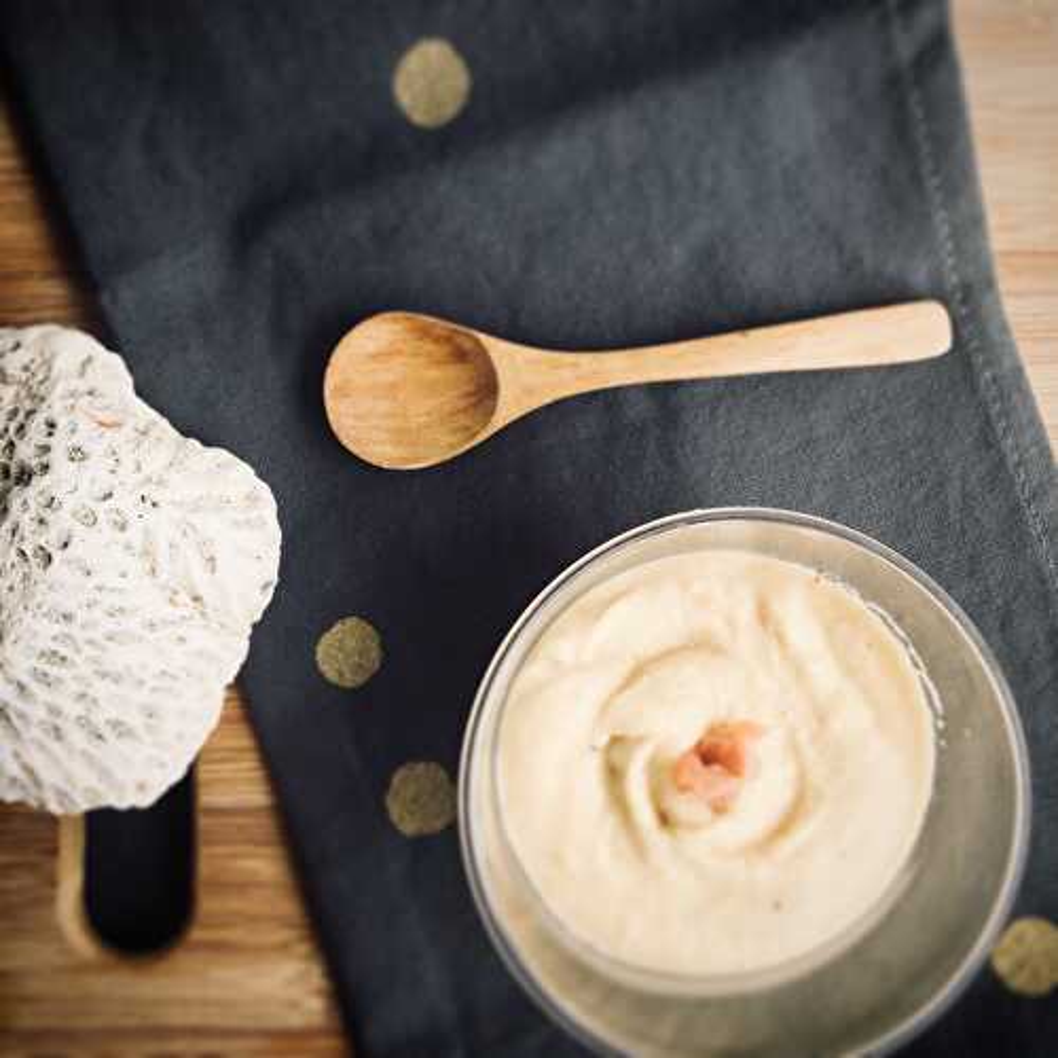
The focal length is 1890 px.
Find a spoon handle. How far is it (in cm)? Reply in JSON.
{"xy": [756, 352], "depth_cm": 39.7}
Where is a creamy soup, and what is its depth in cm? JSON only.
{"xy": [714, 762], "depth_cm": 35.5}
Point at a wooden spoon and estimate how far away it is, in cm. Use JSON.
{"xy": [506, 381], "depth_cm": 39.9}
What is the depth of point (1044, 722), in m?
0.388
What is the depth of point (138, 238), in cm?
41.0
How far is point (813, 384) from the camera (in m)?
0.401
